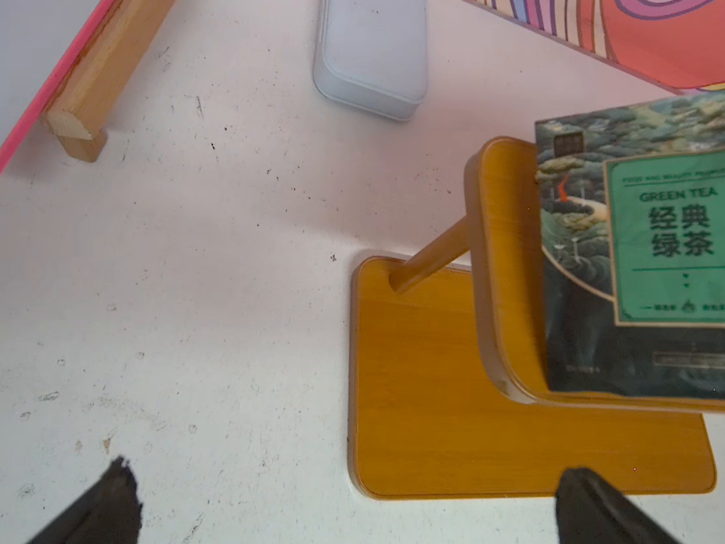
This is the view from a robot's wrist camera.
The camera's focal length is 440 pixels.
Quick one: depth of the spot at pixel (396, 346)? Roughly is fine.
about 28 centimetres

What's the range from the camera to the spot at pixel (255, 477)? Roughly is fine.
about 24 centimetres

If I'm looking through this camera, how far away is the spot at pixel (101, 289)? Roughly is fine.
about 23 centimetres

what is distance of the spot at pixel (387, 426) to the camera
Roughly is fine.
about 26 centimetres

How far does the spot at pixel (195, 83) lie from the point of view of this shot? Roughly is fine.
about 29 centimetres

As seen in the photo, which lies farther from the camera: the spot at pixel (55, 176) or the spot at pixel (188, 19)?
the spot at pixel (188, 19)

